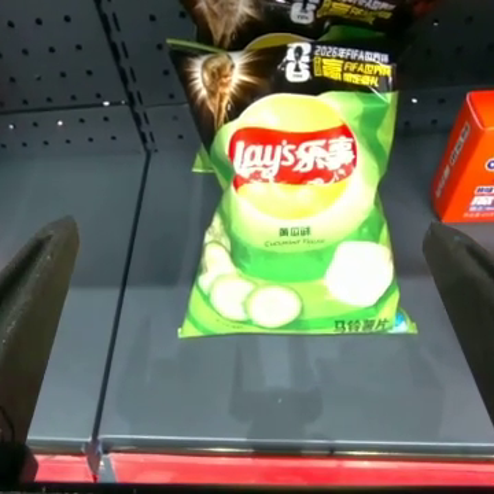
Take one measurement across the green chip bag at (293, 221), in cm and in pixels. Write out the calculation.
Real span ~ 18.7 cm
Edges: (288, 46), (297, 334)
Span in the image = sqrt((297 - 288)**2 + (334 - 46)**2) = 288 px
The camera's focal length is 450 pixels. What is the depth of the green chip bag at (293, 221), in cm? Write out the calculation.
Distance = focal length * real span / span in the image = 450 * 18.7 / 288 = 29.2 cm
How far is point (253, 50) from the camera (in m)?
0.271
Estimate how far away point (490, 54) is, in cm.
37.3
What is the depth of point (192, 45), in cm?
29.3
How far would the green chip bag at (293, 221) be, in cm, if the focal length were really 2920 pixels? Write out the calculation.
Distance = focal length * real span / span in the image = 2920 * 18.7 / 288 = 189.6 cm
